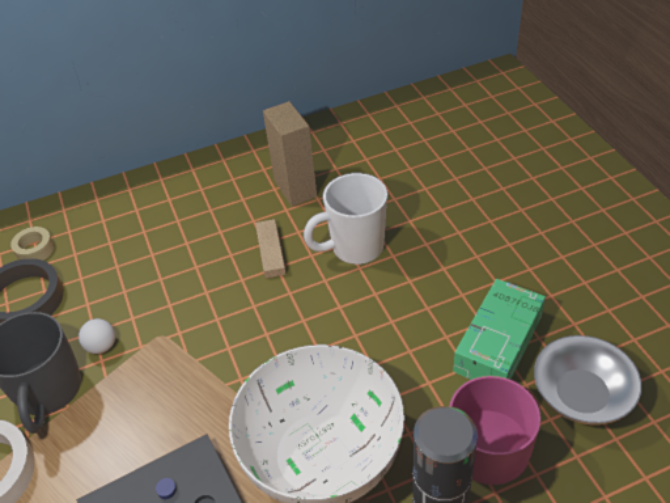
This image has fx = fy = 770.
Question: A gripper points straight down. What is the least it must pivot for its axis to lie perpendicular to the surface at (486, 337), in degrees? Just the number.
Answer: 0

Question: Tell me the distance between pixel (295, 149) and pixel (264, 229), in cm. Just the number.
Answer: 10.9

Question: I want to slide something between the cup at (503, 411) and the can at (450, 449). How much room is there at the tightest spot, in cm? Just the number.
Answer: 1.0

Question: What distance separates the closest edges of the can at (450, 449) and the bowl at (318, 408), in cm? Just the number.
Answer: 1.8

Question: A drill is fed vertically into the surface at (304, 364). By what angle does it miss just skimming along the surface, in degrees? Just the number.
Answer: 15

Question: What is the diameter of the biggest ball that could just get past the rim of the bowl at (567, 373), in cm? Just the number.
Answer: 10.3

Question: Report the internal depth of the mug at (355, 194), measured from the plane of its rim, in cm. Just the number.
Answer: 8.0

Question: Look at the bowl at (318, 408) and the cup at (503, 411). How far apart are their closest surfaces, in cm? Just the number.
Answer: 4.4

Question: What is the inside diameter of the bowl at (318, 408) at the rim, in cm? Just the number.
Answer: 16.3

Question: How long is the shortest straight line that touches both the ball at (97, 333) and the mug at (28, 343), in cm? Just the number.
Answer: 1.3

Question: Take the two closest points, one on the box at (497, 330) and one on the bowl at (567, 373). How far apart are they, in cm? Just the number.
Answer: 1.9

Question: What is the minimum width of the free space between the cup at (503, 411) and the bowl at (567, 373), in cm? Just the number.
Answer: 2.7

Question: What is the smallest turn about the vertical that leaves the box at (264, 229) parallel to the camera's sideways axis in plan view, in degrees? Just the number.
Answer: 79

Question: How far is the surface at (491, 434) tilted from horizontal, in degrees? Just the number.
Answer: 0

